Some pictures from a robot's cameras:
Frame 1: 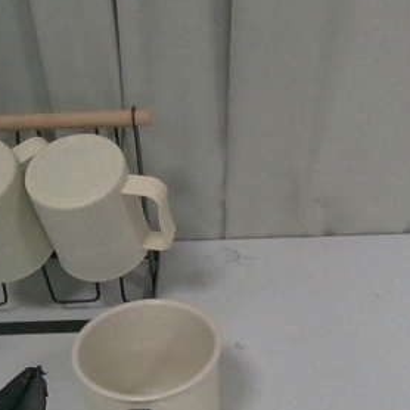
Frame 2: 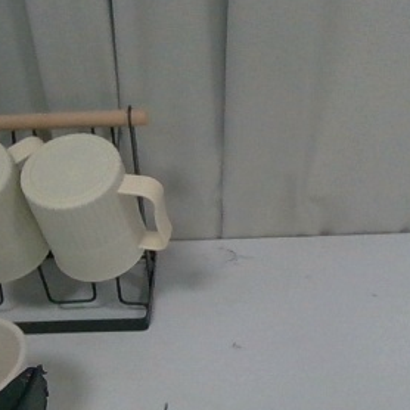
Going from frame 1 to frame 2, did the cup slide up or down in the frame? up
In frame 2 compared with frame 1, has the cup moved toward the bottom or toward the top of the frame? toward the top
